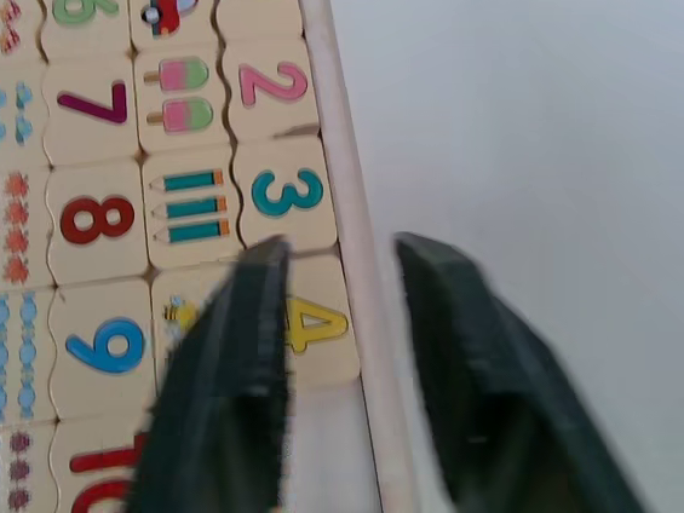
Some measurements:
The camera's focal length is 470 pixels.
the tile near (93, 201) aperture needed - 2.6 centimeters
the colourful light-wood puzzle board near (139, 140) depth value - 14.1 centimeters
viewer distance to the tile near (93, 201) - 13.7 centimeters
